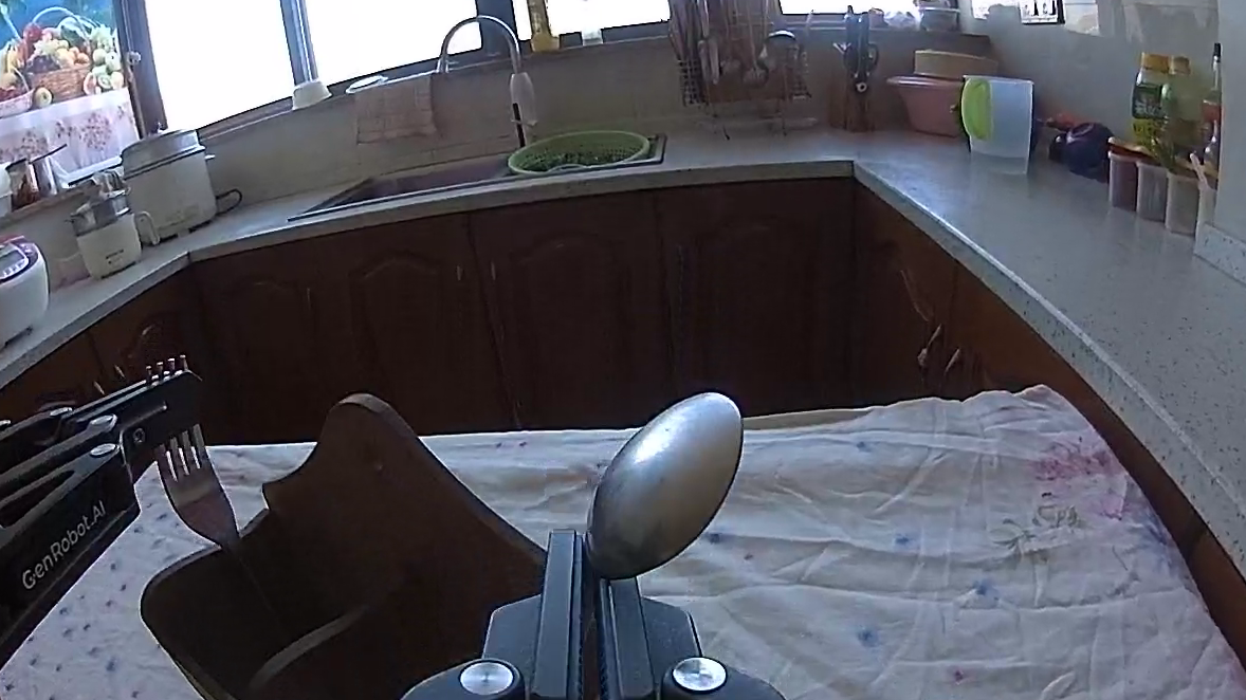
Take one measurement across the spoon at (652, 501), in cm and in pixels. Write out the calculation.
Real size ≈ 3.9 cm
Opposite edges: (596, 571), (733, 403)
Size in pixels = sqrt((733 - 596)^2 + (571 - 403)^2) = 217 px
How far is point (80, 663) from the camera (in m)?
0.301
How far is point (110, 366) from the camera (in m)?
1.071
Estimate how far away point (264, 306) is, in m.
1.340
